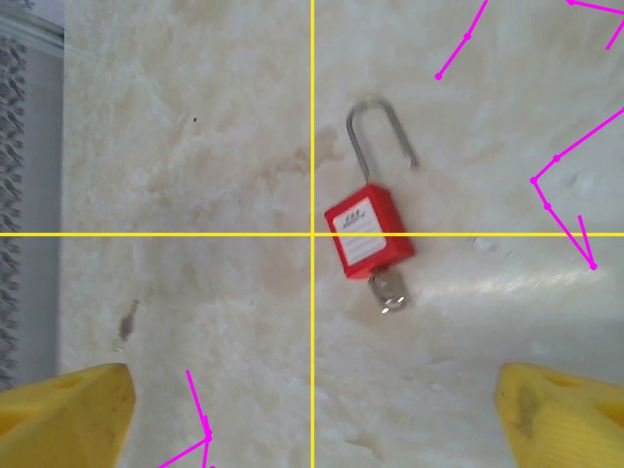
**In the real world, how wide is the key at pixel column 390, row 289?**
Approximately 1.9 centimetres.

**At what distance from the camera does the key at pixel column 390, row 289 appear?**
Its depth is about 22.7 centimetres.

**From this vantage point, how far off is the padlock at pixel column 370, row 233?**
Looks like 21.5 centimetres.

